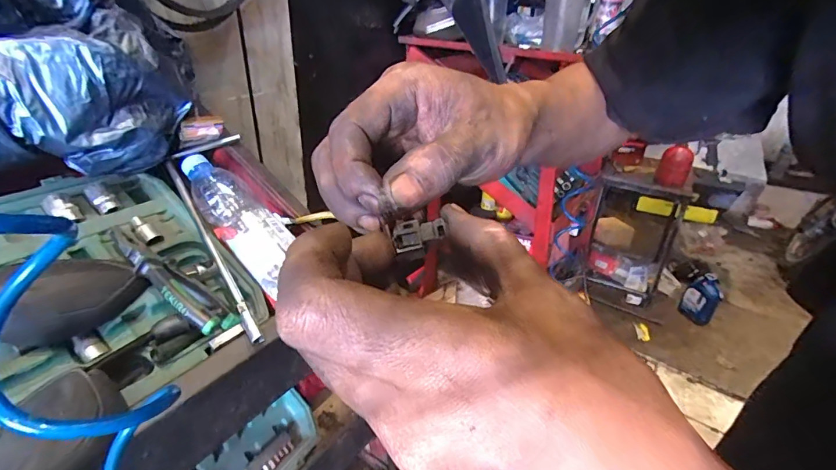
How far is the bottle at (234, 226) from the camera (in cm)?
53.0
